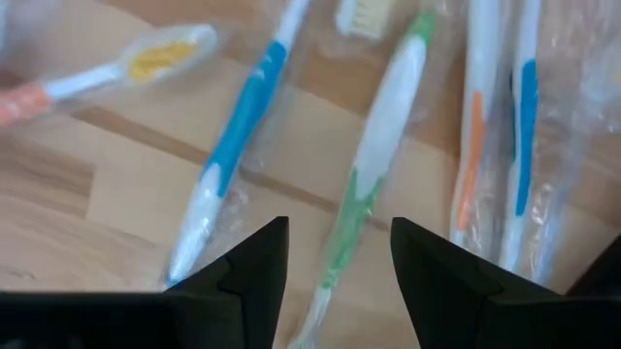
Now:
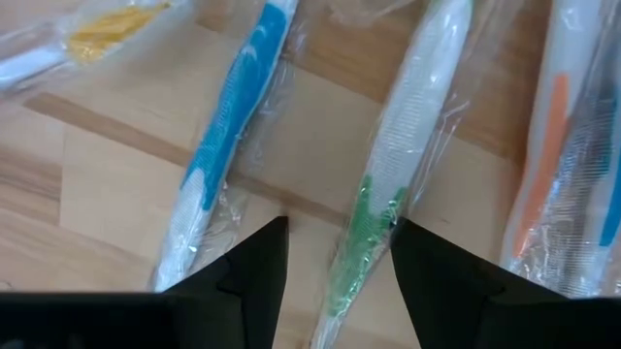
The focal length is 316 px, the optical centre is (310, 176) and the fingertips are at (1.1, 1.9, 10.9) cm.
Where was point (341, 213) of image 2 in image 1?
[329, 200]
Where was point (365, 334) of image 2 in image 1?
[351, 306]
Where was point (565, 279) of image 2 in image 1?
[494, 242]
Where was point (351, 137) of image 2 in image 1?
[336, 139]
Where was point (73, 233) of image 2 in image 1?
[98, 225]
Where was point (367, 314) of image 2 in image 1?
[353, 287]
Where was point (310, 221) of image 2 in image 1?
[304, 207]
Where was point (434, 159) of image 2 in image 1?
[399, 154]
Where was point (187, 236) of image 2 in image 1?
[203, 220]
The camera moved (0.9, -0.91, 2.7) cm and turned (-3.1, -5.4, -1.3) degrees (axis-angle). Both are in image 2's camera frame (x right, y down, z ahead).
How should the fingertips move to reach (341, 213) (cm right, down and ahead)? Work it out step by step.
In image 1: (329, 200)
Lens distortion: small
Corrected for the turn = (329, 200) rotated by (3.1, 5.4, 1.3) degrees = (359, 184)
Parallax in y = 184 - 213 = -29 px
Pixels from centre = 184 - 176 = 8 px
Depth = (focal length · move down - pixels from centre · move ahead) / parallax = (316 · (-0.91) - 8 · 2.7) / (-29) = (-287.56 - 21.6) / (-29) = -309.16 / (-29) = 10.7 cm
Right of the camera = (x - centre x) · depth / focal length = (341 - 310) · 10.7 / 316 = 1.0 cm
Down from the camera = (y - centre y) · depth / focal length = (213 - 176) · 10.7 / 316 = 1.3 cm
From the fingertips = (right, down, depth) - fingertips = (1.0, 1.3, 10.7) - (1.1, 1.9, 10.9) = (-0.1, -0.6, -0.2) cm
Would closing now pinch that exact spot? yes
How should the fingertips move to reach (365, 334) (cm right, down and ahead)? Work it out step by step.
In image 1: (351, 306)
Lens distortion: small
Corrected for the turn = (351, 306) rotated by (3.1, 5.4, 1.3) degrees = (378, 290)
Parallax in y = 290 - 334 = -44 px
Pixels from centre = 290 - 176 = 114 px
Depth = (focal length · move down - pixels from centre · move ahead) / parallax = (316 · (-0.91) - 114 · 2.7) / (-44) = (-287.56 - 307.8) / (-44) = -595.36 / (-44) = 13.5 cm
Right of the camera ≈ 2.3 cm
Down from the camera ≈ 6.9 cm
From the fingertips = (right, down, depth) - fingertips = (2.3, 6.9, 13.5) - (1.1, 1.9, 10.9) = (1.2, 5.0, 2.6) cm
Would closing now pinch that exact spot? no
